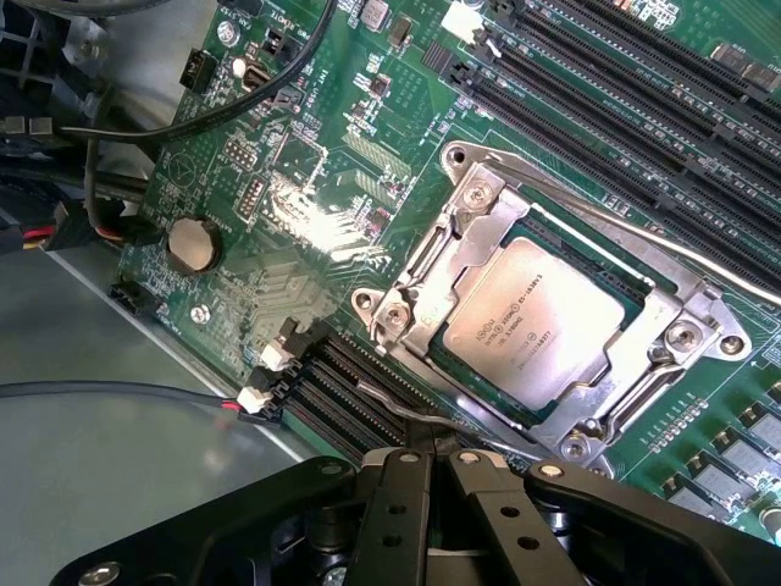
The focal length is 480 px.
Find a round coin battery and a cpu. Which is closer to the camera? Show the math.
Round coin battery: pixel (193, 244), depth ≈ 17.8 cm
Cpu: pixel (533, 337), depth ≈ 14.2 cm
Compare the depths: 14.2 < 17.8
Closer to the camera: cpu
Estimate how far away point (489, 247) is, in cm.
14.1
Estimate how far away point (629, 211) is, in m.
0.132
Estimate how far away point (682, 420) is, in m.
0.141
